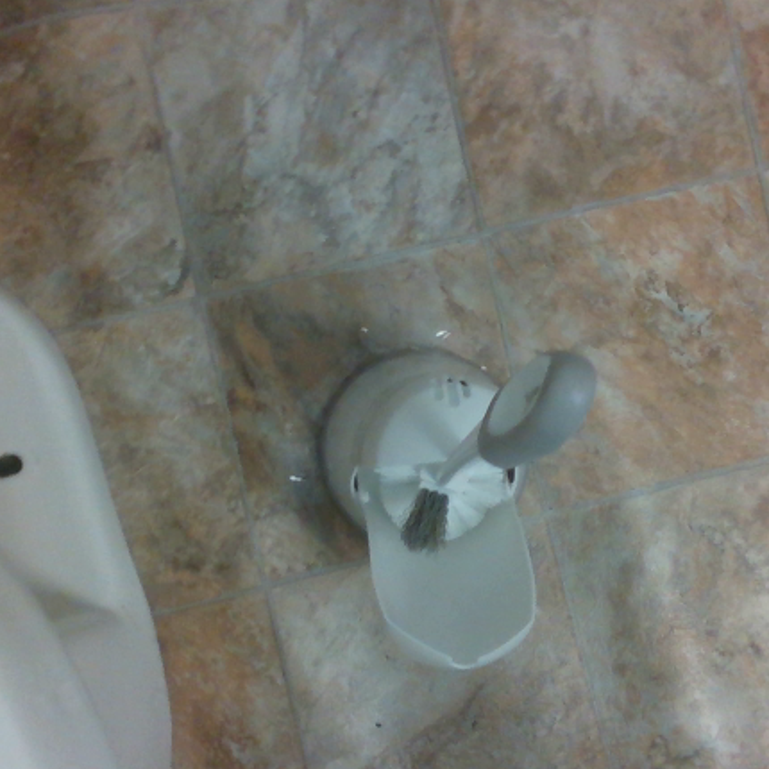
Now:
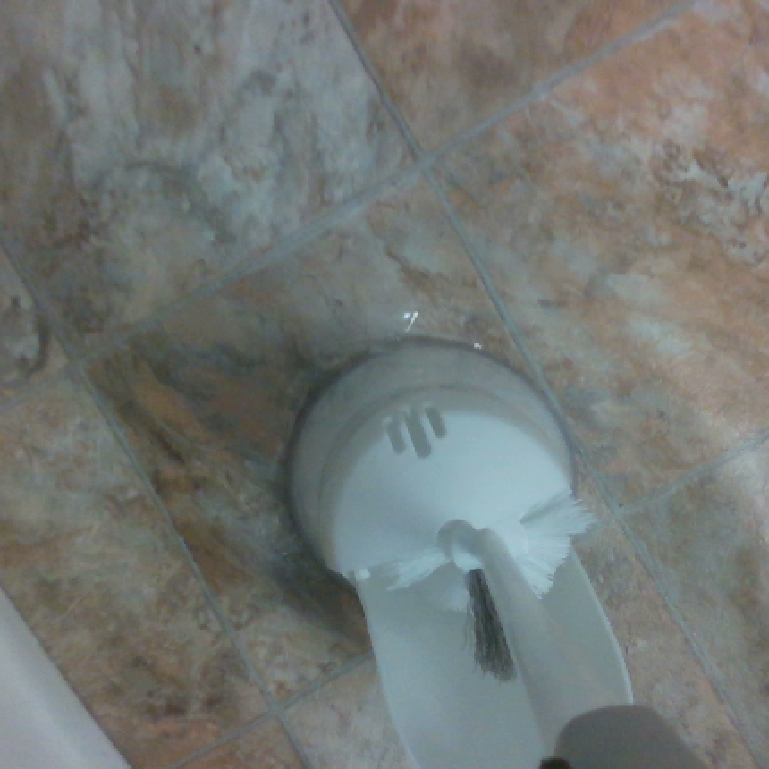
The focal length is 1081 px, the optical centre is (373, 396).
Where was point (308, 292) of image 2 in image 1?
[378, 296]
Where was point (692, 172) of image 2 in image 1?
[662, 295]
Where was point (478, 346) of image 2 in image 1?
[484, 368]
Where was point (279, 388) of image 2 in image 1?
[338, 358]
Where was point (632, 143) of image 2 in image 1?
[626, 264]
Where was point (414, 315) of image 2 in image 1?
[445, 334]
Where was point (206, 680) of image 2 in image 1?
[222, 550]
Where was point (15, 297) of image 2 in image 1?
[174, 239]
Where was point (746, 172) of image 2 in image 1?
[697, 306]
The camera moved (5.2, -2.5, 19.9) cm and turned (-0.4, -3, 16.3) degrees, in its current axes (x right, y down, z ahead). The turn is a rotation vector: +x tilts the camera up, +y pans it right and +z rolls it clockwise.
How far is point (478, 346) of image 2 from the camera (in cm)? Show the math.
Match in image 1: (484, 368)
Lens distortion: small
Corrected for the turn = (484, 368) rotated by (0.4, 3, -16.3) degrees = (527, 322)
Disparity in x = 527 - 478 = 49 px
Pixels from centre = 527 - 373 = 154 px
Depth = (focal length · move right - pixels from centre · move ahead) / disparity = (1081 · 5.2 - 154 · 19.9) / 49 = (5621.2 - 3064.6) / 49 = 2556.6 / 49 = 52.2 cm
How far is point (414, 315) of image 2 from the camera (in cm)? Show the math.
Match in image 1: (445, 334)
Lens distortion: small
Corrected for the turn = (445, 334) rotated by (0.4, 3, -16.3) degrees = (480, 300)
Disparity in x = 480 - 414 = 66 px
Pixels from centre = 480 - 373 = 107 px
Depth = (focal length · move right - pixels from centre · move ahead) / disparity = (1081 · 5.2 - 107 · 19.9) / 66 = (5621.2 - 2129.3) / 66 = 3491.9 / 66 = 52.9 cm
